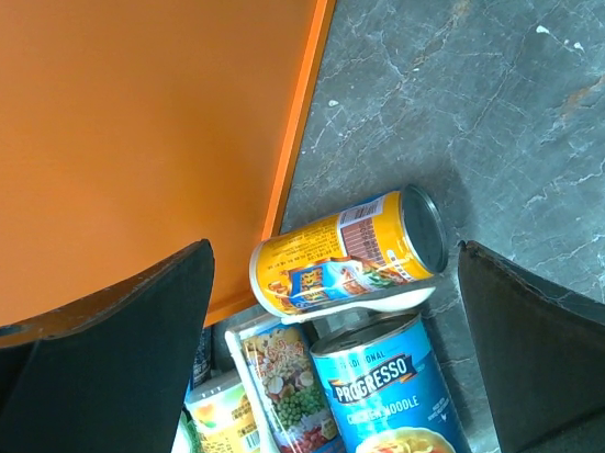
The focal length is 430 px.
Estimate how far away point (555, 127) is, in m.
0.27
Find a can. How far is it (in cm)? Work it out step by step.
Position in the image: (387, 392)
Opposite edges: (337, 424), (445, 383)
Span in pixels = sqrt((445 - 337)**2 + (424 - 383)**2) = 116 px
True span ~ 7.8 cm
Depth = focal length * true span / span in pixels = 430 * 7.8 / 116 = 28.9 cm
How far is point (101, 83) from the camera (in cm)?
22.9
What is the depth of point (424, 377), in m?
0.28
